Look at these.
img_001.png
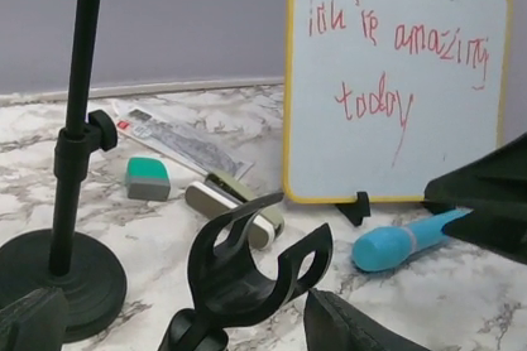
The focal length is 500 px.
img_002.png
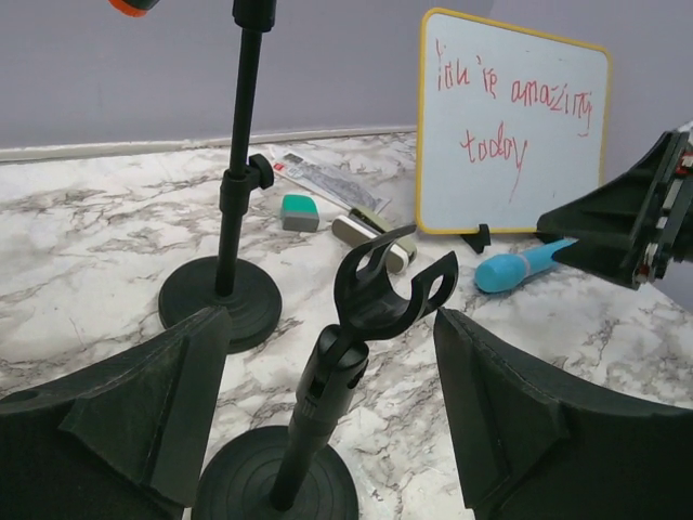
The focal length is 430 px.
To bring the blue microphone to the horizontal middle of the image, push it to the left.
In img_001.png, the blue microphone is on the right.
